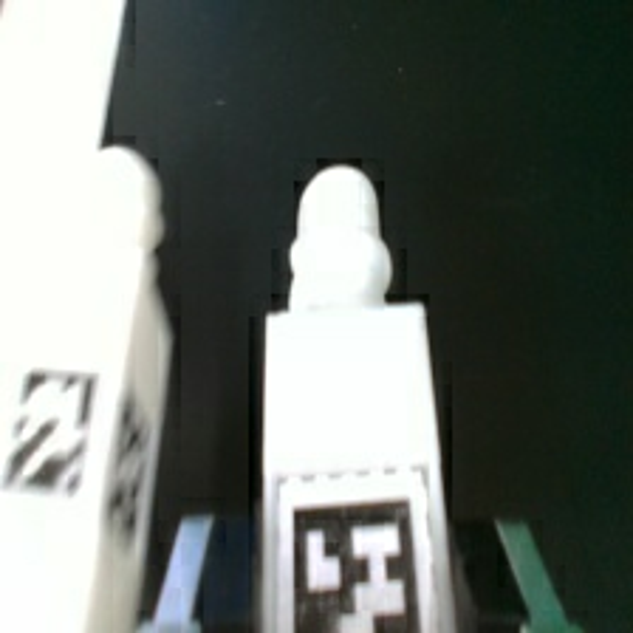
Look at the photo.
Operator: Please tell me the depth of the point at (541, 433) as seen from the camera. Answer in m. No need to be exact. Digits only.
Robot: 0.15
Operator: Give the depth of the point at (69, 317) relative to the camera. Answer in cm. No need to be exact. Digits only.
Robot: 12
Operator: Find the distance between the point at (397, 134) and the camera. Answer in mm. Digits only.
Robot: 183
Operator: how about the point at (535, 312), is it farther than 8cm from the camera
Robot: Yes
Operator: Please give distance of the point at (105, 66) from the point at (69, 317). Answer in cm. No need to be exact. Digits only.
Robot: 9
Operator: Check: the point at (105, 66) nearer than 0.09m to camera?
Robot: No
